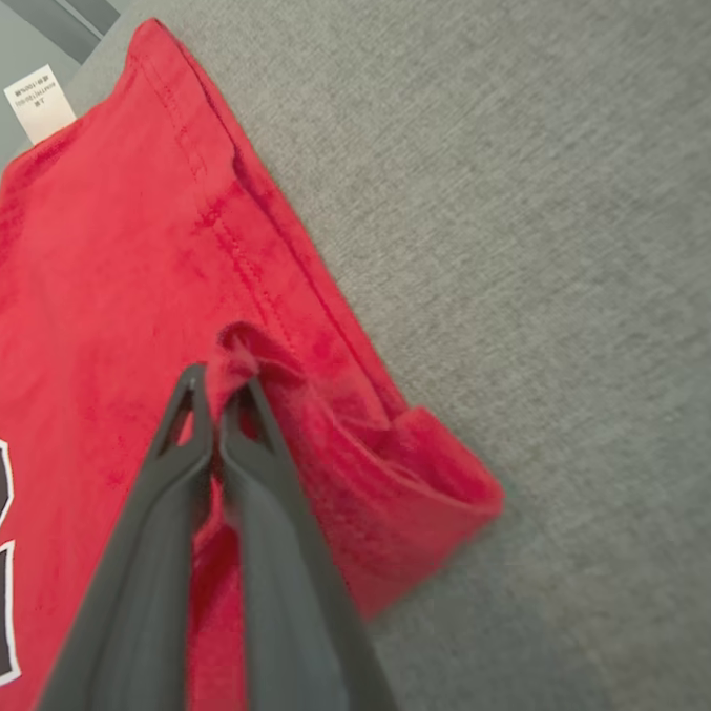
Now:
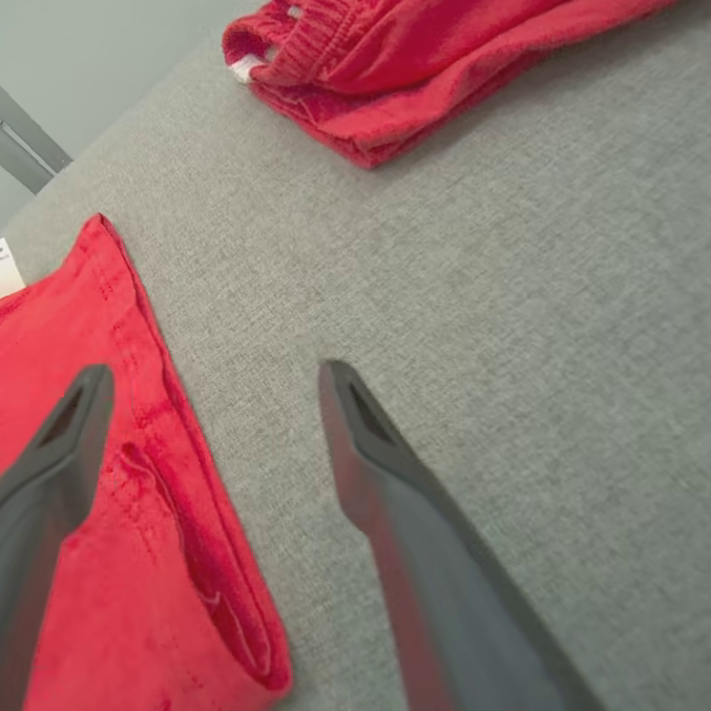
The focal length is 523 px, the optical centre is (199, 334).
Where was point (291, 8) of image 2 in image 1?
out of view
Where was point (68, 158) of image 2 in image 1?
[120, 18]
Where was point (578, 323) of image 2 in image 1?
out of view
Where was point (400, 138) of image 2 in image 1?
out of view
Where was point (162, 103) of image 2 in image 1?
out of view
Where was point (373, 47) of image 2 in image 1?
out of view
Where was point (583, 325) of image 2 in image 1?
out of view
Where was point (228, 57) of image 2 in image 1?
out of view
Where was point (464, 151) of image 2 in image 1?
out of view
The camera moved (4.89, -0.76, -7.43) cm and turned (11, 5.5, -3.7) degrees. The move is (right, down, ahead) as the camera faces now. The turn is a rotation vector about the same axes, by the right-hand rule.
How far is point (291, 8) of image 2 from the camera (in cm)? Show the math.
In image 1: out of view, so can't triangulate
Depth: about 25.0 cm
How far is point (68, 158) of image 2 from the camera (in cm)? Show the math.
In image 1: (120, 18)
Lens distortion: small
Corrected for the turn = (120, 18) rotated by (-11, -5.5, 3.7) degrees = (93, 133)
Parallax in x = 93 - 68 = 25 px
Pixels from centre = 93 - 199 = -106 px
Depth = (focal length * move right - pixels from centre * move ahead) / parallax = (523 * 4.89 - (-106) * (-7.43)) / 25 = (2557.47 - 787.58) / 25 = 1769.89 / 25 = 70.8 cm
